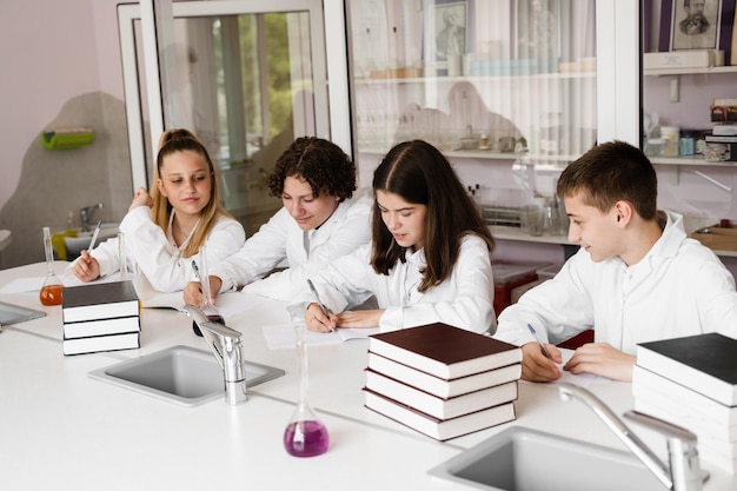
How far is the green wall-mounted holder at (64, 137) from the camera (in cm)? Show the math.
Edge pixels: (41, 140), (94, 137)
True size ~ 30.1 cm
Apparent size = sqrt((94 - 41)**2 + (140 - 137)**2) = 53 px
Focal length ~ 910 px
Depth = focal length * true size / apparent size = 910 * 30.1 / 53 = 516.8 cm
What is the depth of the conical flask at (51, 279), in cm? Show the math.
Edge pixels: (48, 227), (44, 306)
True size ~ 25.5 cm
Apparent size = sqrt((48 - 44)**2 + (306 - 227)**2) = 79 px
Depth = focal length * true size / apparent size = 910 * 25.5 / 79 = 293.7 cm
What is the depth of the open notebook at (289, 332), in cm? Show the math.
Edge pixels: (266, 341), (378, 328)
True size ~ 30.1 cm
Apparent size = sqrt((378 - 266)**2 + (341 - 328)**2) = 113 px
Depth = focal length * true size / apparent size = 910 * 30.1 / 113 = 242.4 cm
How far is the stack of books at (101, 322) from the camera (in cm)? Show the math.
Edge pixels: (62, 316), (140, 316)
True size ~ 20.4 cm
Apparent size = 140 - 62 = 78 px
Depth = focal length * true size / apparent size = 910 * 20.4 / 78 = 238.0 cm
